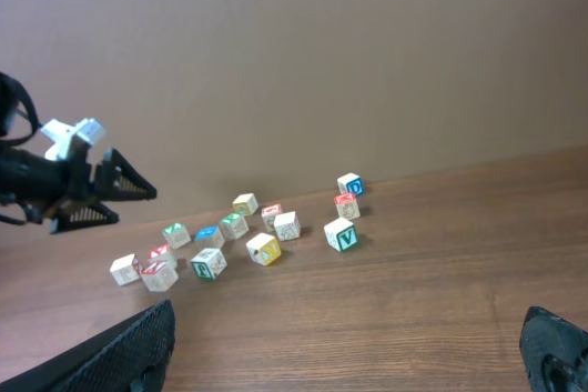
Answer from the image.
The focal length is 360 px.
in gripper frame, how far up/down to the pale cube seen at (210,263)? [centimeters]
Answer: Down 21.0 centimeters
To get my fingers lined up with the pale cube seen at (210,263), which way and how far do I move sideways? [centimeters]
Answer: Left 18.2 centimeters
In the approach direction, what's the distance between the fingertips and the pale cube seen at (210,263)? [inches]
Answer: 12.4 inches
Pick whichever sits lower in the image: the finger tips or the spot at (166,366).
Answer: The spot at (166,366)
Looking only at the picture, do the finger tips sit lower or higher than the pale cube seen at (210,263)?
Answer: Lower
